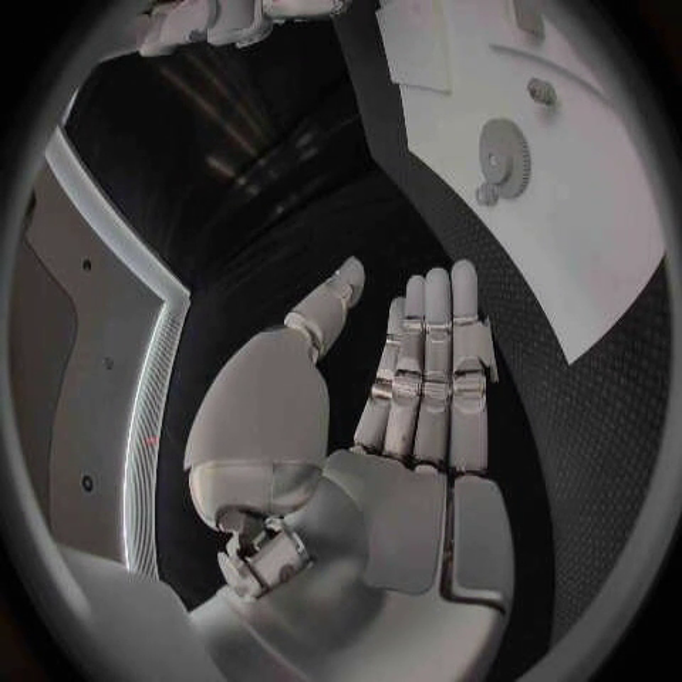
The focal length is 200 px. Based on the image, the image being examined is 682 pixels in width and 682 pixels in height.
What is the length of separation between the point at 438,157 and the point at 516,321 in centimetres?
21.6

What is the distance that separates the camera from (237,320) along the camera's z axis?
107.6 centimetres

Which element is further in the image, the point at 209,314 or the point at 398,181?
the point at 209,314

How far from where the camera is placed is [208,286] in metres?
1.39

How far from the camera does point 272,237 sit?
1.22 m

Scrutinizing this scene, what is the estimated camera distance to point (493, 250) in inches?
7.26

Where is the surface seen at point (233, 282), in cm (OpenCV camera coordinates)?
(-78.7, -34.3, 123.7)

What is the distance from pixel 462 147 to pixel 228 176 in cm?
124.0

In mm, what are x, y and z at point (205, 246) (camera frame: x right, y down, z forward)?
(-1039, -574, 1175)

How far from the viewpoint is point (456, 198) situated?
0.22m

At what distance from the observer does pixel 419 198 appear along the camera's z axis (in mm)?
352

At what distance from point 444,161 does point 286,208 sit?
1.19 metres

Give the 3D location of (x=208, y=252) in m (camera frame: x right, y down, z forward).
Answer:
(-1.040, -0.551, 1.218)

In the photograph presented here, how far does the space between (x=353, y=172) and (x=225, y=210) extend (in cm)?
85.6

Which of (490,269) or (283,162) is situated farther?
(283,162)

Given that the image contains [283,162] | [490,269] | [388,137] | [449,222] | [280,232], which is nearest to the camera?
[490,269]

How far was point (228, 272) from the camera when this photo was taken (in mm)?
1320

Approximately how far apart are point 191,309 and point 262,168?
117.5 cm

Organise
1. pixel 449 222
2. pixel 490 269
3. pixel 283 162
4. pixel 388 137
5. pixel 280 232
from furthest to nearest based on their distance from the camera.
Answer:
pixel 280 232 > pixel 283 162 > pixel 388 137 > pixel 449 222 > pixel 490 269

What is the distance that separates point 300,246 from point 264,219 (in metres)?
0.38

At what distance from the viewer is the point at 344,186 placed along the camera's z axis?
1111 millimetres

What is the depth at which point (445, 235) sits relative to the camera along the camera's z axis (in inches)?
12.01

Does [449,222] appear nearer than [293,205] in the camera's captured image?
Yes
